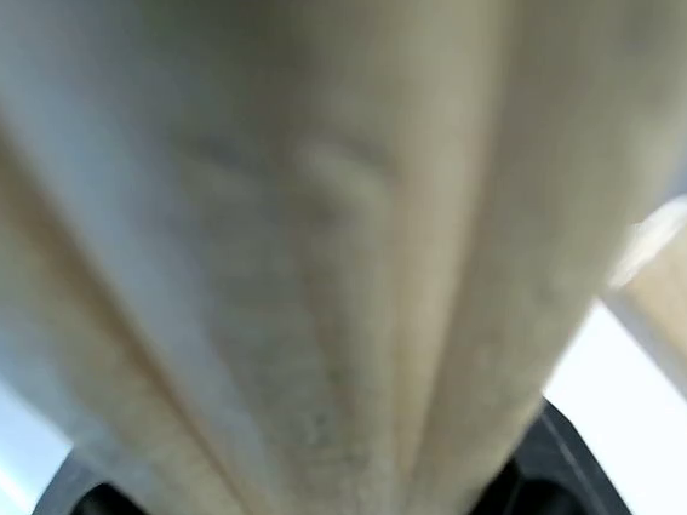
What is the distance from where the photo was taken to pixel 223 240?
2.38 inches

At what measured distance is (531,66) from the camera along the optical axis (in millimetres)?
66

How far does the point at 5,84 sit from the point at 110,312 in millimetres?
41

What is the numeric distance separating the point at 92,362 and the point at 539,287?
80mm

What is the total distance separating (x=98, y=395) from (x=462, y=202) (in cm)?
6.8

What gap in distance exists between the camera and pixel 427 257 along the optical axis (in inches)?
2.42

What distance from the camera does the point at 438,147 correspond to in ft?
0.21

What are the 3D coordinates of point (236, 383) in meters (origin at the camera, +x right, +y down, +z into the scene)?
(-0.024, 0.028, 0.079)

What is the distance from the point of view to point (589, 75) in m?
0.07

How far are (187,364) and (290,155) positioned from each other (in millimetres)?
38

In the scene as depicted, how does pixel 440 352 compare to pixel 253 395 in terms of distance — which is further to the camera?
pixel 253 395

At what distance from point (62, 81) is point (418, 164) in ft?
0.19

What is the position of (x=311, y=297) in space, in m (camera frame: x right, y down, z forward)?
(-0.005, 0.006, 0.058)

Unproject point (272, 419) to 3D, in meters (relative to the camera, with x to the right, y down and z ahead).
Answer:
(-0.016, 0.037, 0.081)

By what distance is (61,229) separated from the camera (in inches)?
2.74

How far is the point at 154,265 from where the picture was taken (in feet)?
0.20

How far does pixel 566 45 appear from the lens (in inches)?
2.63

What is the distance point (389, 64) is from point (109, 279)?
0.06m

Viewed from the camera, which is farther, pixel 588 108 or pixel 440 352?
pixel 588 108

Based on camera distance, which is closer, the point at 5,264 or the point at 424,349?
the point at 424,349

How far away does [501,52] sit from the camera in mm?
65
